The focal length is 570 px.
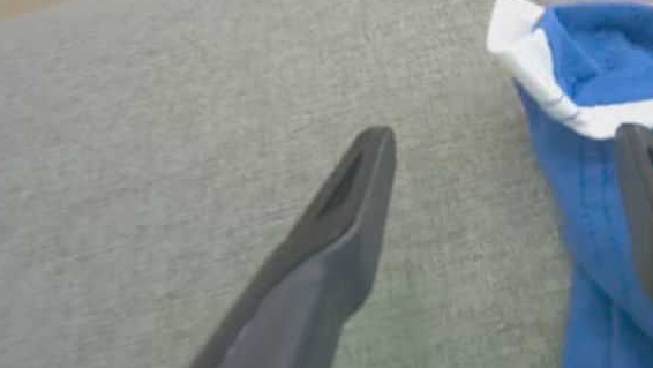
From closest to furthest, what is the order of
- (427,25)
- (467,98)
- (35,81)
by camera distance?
1. (467,98)
2. (427,25)
3. (35,81)

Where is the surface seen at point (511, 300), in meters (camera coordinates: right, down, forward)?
(0.040, 0.026, 0.123)

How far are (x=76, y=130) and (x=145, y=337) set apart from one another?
79 millimetres

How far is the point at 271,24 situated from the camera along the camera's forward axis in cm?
20.0

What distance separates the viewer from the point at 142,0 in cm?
23.4

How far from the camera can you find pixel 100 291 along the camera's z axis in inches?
6.51

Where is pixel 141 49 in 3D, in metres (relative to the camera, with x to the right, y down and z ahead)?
(-0.063, -0.048, 0.215)

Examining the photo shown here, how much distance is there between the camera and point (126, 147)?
189mm

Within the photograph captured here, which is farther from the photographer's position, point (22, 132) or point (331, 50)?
point (22, 132)

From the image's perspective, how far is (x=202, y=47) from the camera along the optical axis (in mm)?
204

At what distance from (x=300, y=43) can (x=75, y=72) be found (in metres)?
0.082

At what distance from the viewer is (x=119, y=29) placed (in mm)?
227

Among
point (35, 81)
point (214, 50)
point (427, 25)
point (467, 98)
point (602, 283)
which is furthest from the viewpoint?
point (35, 81)

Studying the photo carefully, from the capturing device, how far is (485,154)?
0.468 feet

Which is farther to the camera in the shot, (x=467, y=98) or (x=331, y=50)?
(x=331, y=50)

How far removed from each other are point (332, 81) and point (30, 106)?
0.107 meters

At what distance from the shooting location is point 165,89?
0.649ft

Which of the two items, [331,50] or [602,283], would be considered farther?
[331,50]

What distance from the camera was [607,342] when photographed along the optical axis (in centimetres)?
10.7

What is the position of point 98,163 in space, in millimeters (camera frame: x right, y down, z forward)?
(-65, -7, 190)

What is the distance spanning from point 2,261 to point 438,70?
0.130 metres

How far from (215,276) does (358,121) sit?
5.3 centimetres

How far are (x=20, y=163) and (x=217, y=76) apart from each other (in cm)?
6.4
